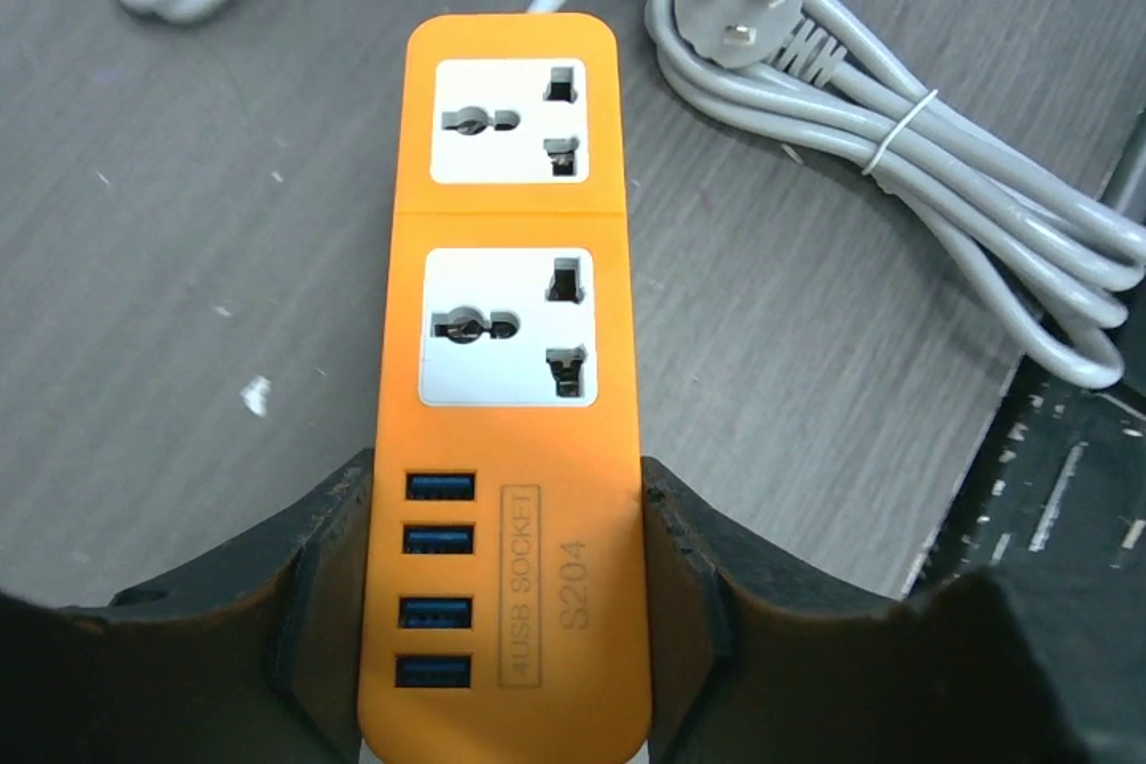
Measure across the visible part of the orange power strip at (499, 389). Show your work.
True span ≈ 4.8 cm
Opposite edges: (381, 389), (635, 389)
Span in pixels = 635 − 381 = 254 px
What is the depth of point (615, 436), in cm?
12.5
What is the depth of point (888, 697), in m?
0.049
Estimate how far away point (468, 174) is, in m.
0.144
